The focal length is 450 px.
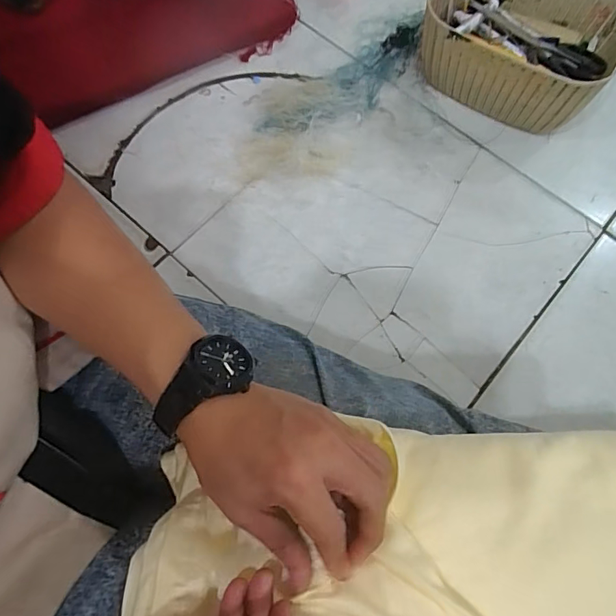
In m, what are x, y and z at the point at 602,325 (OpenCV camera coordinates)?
(0.360, 0.022, 0.525)

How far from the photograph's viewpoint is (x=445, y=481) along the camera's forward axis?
30.4 cm

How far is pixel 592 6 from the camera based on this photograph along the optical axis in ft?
1.881

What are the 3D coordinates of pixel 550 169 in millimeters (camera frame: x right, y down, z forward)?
(332, -189, 591)

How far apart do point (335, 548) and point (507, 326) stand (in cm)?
38.3

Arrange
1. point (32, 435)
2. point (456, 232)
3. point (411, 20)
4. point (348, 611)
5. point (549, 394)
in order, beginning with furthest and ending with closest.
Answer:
point (411, 20), point (456, 232), point (549, 394), point (32, 435), point (348, 611)

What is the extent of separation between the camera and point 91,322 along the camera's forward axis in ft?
0.990

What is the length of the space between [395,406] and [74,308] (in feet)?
0.830

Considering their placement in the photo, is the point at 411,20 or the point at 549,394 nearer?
the point at 549,394

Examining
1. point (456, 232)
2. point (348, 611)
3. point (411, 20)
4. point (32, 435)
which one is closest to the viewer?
point (348, 611)

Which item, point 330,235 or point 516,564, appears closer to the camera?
point 516,564

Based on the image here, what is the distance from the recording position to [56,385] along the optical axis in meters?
0.342

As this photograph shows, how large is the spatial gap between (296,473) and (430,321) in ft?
1.181

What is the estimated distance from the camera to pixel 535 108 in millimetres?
554

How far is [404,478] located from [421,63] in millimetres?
566

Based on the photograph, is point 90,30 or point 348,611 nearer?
point 348,611

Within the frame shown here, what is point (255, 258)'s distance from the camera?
1.906ft

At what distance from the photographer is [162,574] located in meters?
0.288

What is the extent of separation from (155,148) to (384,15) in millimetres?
410

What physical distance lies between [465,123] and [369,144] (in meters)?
0.140

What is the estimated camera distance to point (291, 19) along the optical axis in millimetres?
693

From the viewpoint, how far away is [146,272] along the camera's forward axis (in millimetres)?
314

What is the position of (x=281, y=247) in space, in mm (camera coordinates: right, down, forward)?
(-32, -78, 584)
